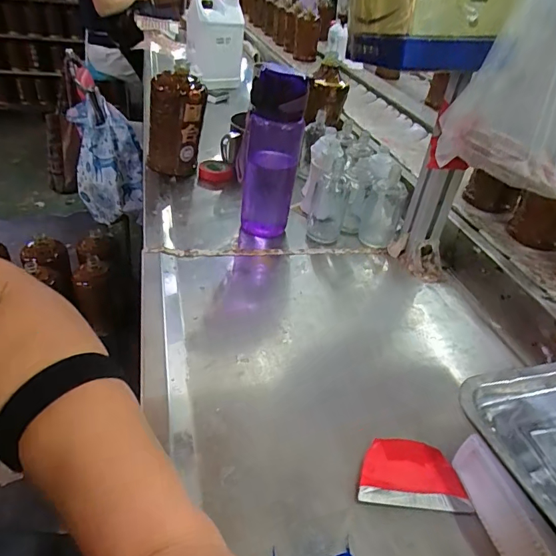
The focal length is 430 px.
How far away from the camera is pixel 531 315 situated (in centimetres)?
55.0

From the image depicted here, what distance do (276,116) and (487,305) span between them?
389mm

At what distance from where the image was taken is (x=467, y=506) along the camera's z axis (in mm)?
348

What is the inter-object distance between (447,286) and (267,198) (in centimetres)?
28.7

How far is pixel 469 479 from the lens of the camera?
0.36m

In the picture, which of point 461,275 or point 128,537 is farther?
point 461,275

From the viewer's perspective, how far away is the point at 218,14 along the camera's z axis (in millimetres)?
1058

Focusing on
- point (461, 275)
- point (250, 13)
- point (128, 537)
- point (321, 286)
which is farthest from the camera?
point (250, 13)

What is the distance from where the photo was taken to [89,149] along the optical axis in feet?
3.09

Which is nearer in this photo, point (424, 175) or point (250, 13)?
point (424, 175)

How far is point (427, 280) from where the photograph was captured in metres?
0.62

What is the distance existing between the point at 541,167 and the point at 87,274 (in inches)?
32.11

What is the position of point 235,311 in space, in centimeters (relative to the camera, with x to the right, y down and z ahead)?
(-6.9, 5.5, 69.8)

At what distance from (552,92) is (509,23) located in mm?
77

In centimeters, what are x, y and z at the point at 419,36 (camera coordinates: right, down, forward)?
(13.2, -22.6, 40.9)

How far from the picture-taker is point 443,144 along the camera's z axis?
1.603 feet

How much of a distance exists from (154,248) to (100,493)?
0.40 m

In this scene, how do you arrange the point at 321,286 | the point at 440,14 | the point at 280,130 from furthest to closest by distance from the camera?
the point at 321,286
the point at 280,130
the point at 440,14

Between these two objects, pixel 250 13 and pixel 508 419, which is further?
pixel 250 13

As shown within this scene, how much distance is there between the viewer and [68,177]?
115.0 cm

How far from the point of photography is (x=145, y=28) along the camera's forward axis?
1688 millimetres

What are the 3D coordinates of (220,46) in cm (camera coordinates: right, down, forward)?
(-15.4, -62.1, 116.8)

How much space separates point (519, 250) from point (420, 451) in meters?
0.43
